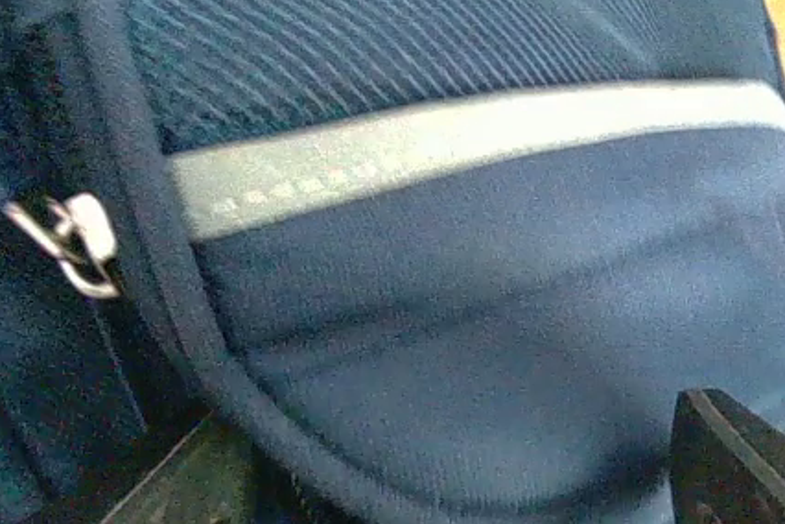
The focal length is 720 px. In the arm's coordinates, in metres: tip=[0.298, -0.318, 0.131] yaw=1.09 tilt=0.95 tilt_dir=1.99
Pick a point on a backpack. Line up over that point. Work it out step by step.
Backpack: pixel (351, 41)
Going straight down, the gripper lands at: (452, 432)
Offset right in the picture ≈ -0.017 m
Offset up in the picture ≈ 0.053 m
Picture right, in the arm's axes = (cos(yaw), sin(yaw)) = (cos(1.09), sin(1.09)) = (0.462, 0.887)
Picture up, in the arm's axes = (-sin(yaw), cos(yaw)) = (-0.887, 0.462)
Move = offset right × picture right + offset up × picture up = -0.017 × (0.462, 0.887) + 0.053 × (-0.887, 0.462) = (-0.055, 0.009) m
Goal = tip + move = (0.298, -0.318) + (-0.055, 0.009) = (0.243, -0.309) m
Length of the move = √((-0.055)² + 0.009²) = 0.056 m
Lined up before moving (within 0.02 m)? 0.056 ≥ 0.02, so no
